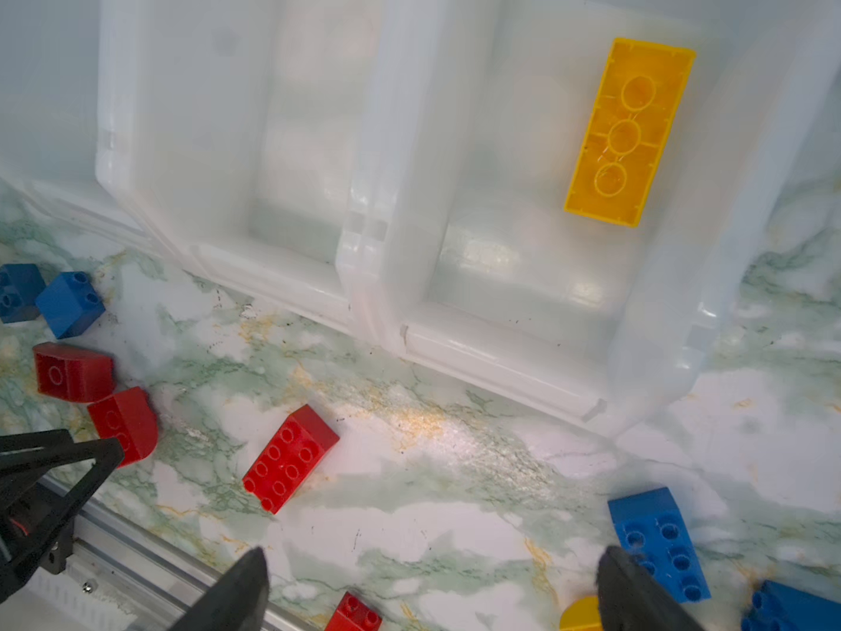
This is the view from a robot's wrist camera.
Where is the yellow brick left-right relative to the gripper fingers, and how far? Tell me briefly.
From here, 85 millimeters right.

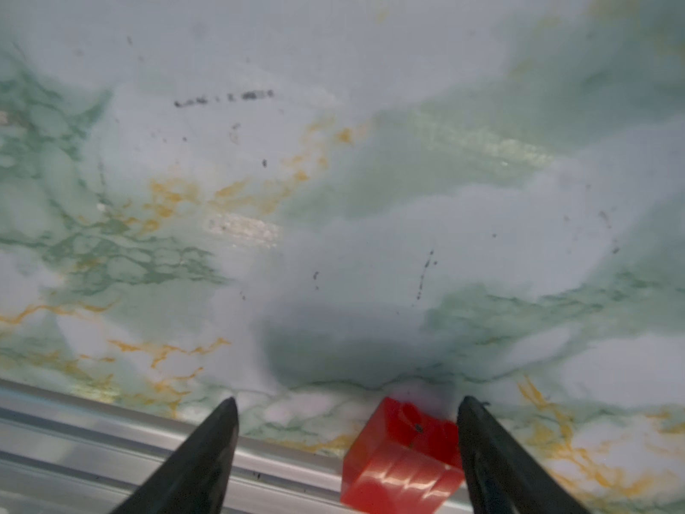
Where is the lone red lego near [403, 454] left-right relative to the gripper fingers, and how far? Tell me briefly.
From here, 19 millimeters right.

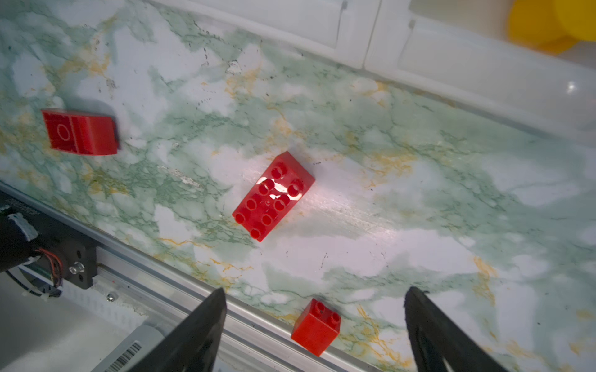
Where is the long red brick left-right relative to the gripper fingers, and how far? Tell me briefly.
From here, 29 millimeters left.

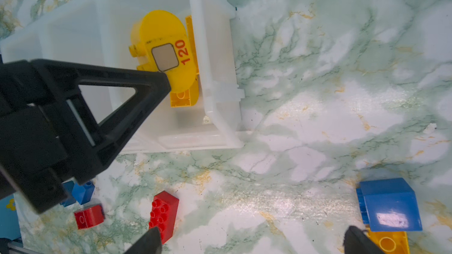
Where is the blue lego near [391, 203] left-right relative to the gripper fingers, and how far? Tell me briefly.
From here, 119 millimeters right.

